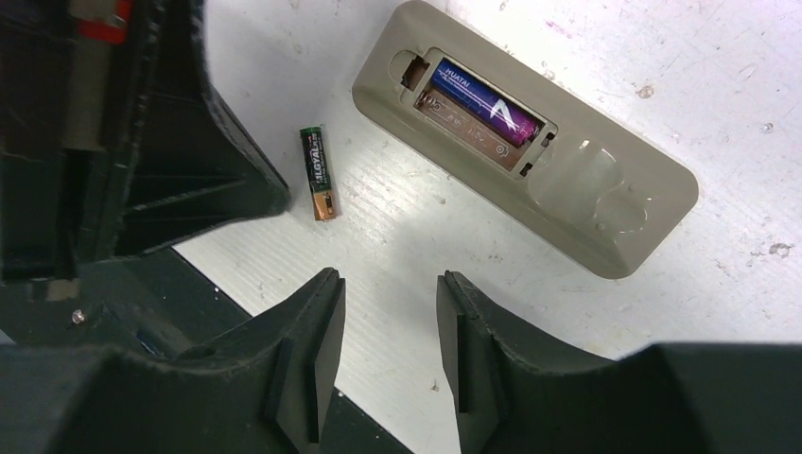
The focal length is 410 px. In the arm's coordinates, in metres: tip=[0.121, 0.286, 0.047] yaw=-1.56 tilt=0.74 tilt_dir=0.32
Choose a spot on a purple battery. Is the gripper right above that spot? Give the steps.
Purple battery: at (511, 122)
Spot straight below the gripper: (415, 250)
Gap right in the picture ≈ 0.040 m
Gap up in the picture ≈ 0.056 m
Picture right, in the arm's axes = (cos(yaw), sin(yaw)) = (cos(-1.56), sin(-1.56)) = (0.011, -1.000)
Picture up, in the arm's axes = (-sin(yaw), cos(yaw)) = (1.000, 0.011)
Move = gap right × picture right + gap up × picture up = 0.040 × (0.011, -1.000) + 0.056 × (1.000, 0.011) = (0.056, -0.039) m
New position = tip + move = (0.121, 0.286) + (0.056, -0.039) = (0.177, 0.247) m
Length of the move = √(0.056² + (-0.039)²) = 0.068 m
Lined up (within 0.02 m)? 0.068 ≥ 0.02, so no
